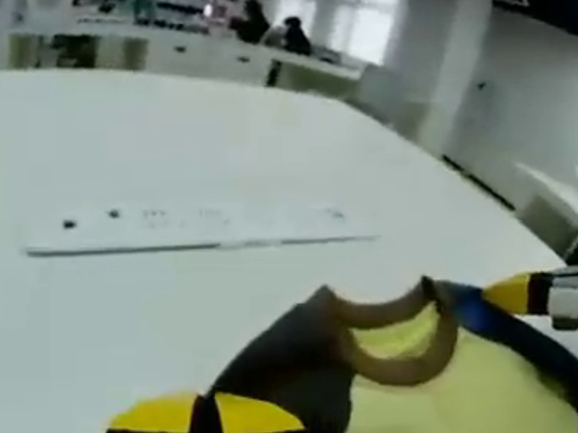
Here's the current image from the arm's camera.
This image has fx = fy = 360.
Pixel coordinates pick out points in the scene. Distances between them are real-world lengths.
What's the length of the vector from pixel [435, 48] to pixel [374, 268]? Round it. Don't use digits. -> one hundred sixty-six inches
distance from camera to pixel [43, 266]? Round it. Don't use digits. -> seven inches
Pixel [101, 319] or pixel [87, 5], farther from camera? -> pixel [87, 5]
